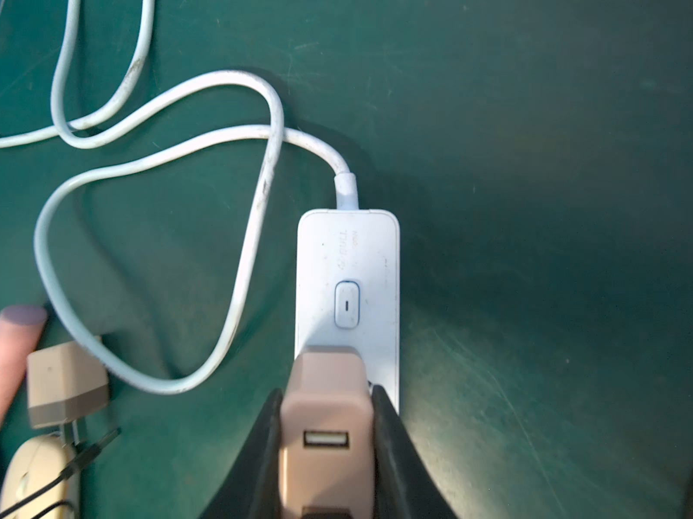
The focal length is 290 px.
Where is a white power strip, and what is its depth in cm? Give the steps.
Position in the image: (348, 242)
Endpoints: (296, 309), (399, 310)
Size in pixels = √((399 - 296)² + (310 - 309)²) = 103 px
Physical size ≈ 4.0 cm
Depth = focal length · physical size / size in pixels = 290 · 4.0 / 103 = 11.3 cm
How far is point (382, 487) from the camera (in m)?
0.06
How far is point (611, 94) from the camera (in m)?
0.12
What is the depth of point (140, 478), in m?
0.19
